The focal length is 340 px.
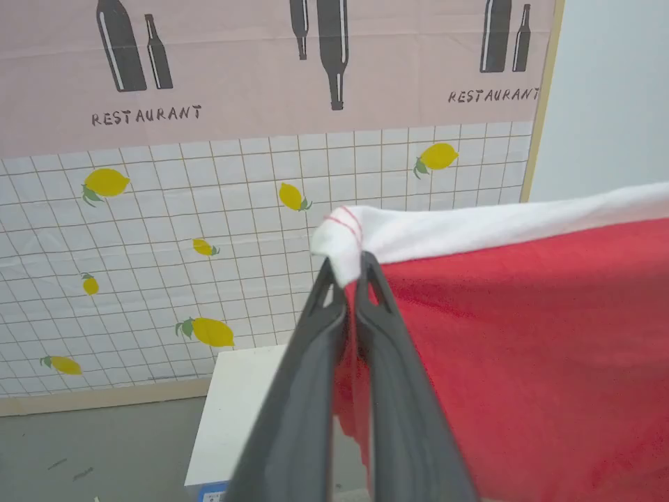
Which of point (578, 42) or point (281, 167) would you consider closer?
point (281, 167)

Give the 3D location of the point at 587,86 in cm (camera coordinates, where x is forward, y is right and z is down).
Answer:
(69.2, 54.4, -35.4)

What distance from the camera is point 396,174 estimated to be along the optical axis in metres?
0.625

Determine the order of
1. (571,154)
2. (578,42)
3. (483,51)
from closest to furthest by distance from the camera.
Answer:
(483,51) → (578,42) → (571,154)

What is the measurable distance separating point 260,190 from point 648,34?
873 mm

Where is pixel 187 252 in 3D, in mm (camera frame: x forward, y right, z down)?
(644, -277, 2)

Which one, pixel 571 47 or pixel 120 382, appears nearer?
pixel 571 47

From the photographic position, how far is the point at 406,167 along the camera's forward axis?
2.036 ft

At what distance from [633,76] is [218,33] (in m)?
0.855

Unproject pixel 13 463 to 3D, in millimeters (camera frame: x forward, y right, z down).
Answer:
(713, -694, 461)

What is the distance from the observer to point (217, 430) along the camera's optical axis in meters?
0.610

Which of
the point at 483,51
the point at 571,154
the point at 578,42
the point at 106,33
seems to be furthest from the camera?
the point at 571,154

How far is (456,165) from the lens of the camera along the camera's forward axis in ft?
2.067

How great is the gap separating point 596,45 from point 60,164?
40.75 inches

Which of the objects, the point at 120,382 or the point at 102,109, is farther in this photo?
the point at 120,382

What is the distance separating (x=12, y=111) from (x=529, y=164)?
0.890m

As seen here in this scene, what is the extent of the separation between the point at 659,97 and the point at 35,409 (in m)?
1.638

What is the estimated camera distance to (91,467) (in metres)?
0.696

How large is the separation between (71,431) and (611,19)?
1486 millimetres

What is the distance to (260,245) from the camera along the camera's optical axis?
65.7cm

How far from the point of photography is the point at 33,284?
0.635m

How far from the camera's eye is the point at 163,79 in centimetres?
50.5

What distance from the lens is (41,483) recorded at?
0.674m
